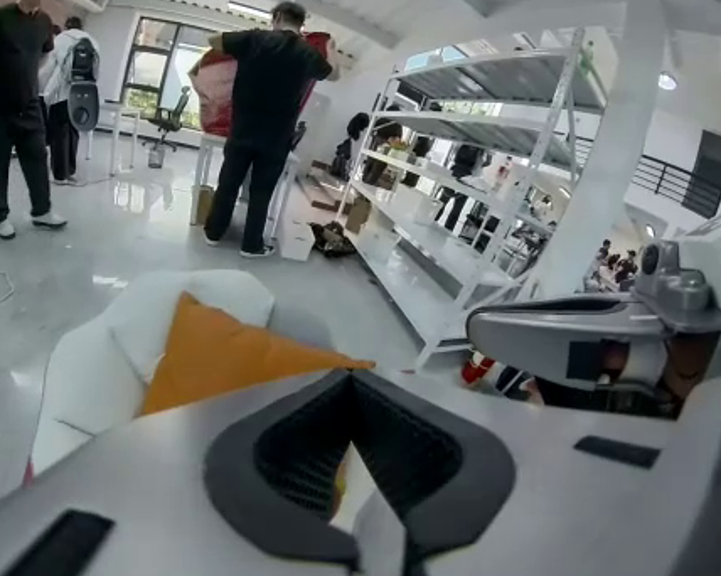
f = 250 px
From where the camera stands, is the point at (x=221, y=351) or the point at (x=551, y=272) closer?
the point at (x=221, y=351)
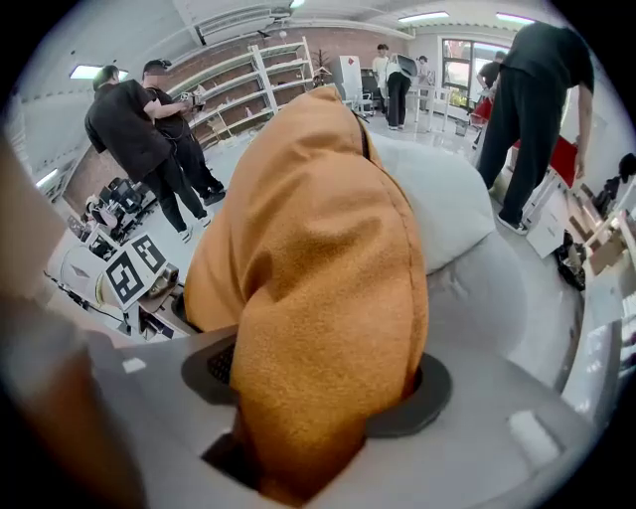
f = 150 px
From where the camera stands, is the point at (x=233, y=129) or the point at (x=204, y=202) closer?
the point at (x=204, y=202)
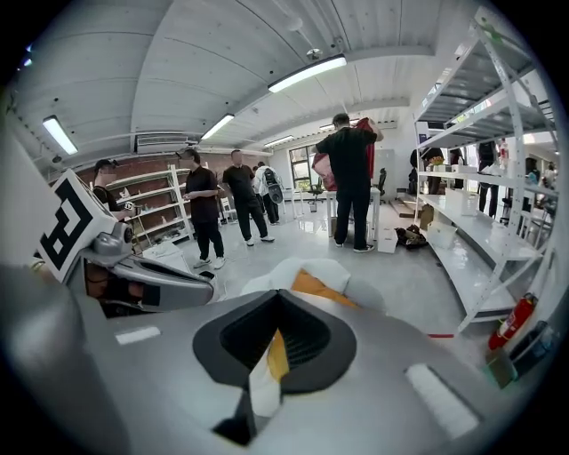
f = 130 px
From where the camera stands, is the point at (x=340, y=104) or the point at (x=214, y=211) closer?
the point at (x=214, y=211)
